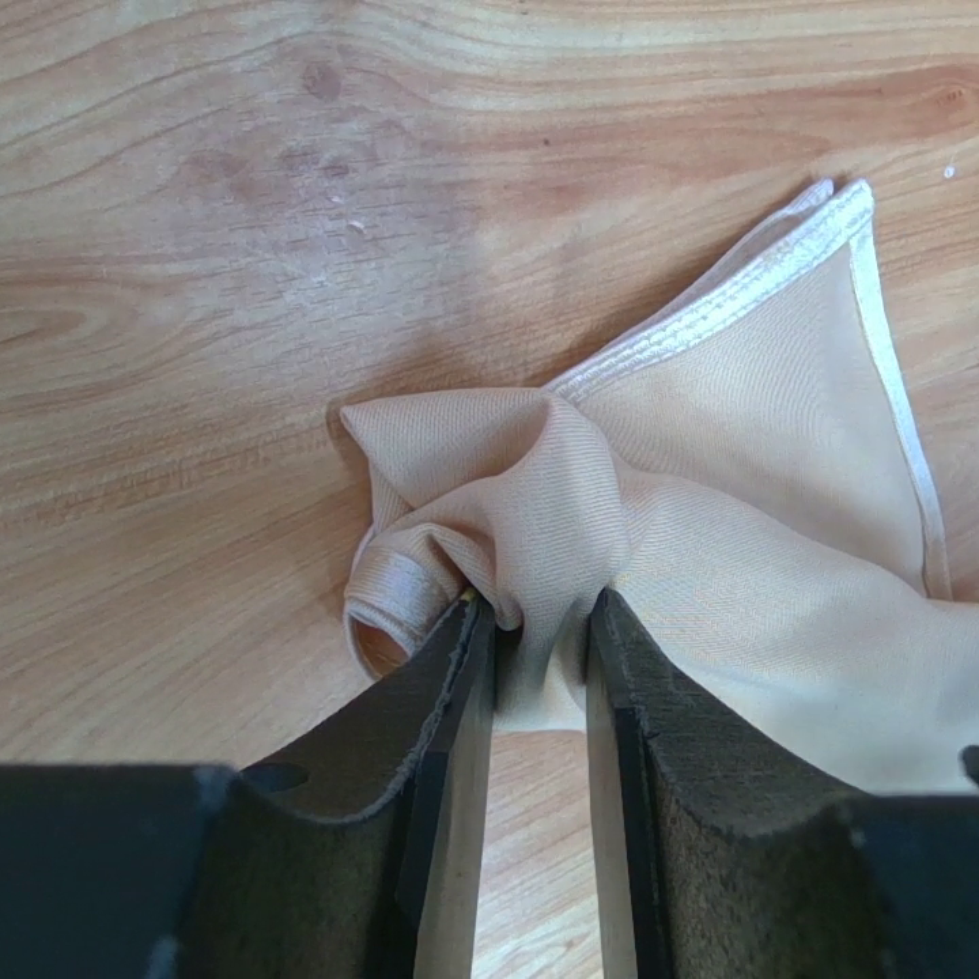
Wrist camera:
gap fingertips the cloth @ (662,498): 2.9 centimeters
